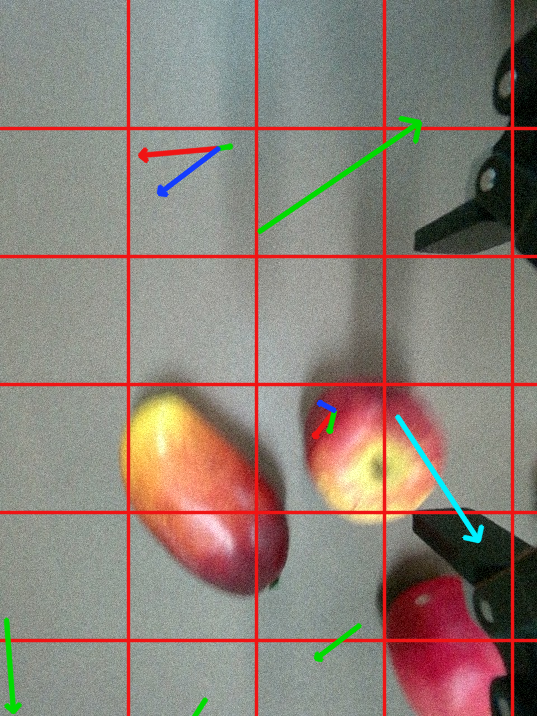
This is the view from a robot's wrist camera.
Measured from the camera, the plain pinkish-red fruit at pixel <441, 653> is 9.1 in away.
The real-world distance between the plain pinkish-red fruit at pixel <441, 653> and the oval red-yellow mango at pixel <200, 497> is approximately 6.1 in.
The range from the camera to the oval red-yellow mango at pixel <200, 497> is 8.5 in.
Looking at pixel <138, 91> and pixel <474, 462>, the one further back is pixel <474, 462>.
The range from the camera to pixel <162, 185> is 9.5 in.
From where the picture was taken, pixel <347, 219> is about 9.8 in away.
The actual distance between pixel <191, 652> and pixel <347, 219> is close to 11.7 in.
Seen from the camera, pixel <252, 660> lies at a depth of 11.5 in.
